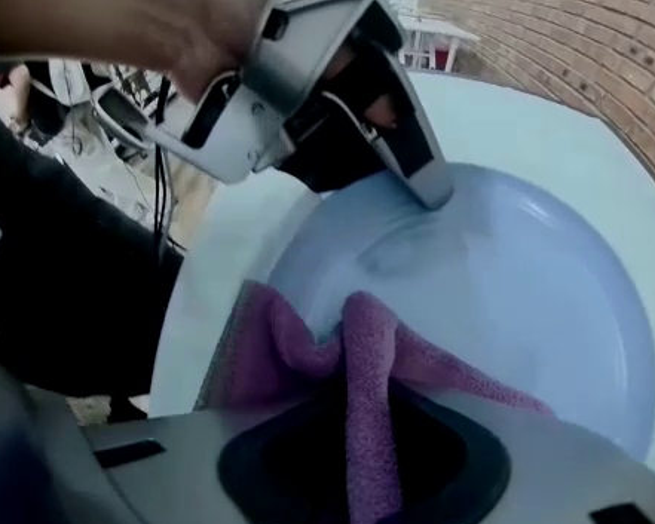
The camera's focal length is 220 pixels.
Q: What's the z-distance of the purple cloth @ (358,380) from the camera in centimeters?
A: About 9.6 cm
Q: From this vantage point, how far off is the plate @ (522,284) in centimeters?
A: About 11.3 cm
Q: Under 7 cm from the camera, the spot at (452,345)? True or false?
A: False
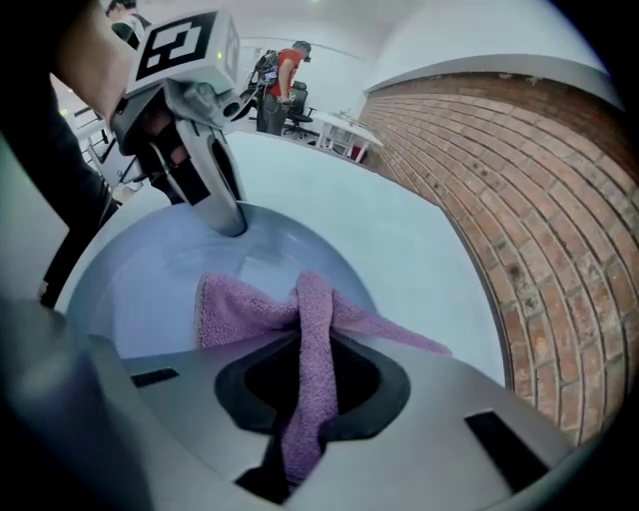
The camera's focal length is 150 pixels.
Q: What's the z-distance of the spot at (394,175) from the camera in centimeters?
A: About 92.1 cm
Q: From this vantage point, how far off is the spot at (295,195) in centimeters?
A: About 22.4 cm
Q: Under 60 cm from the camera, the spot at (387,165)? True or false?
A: False
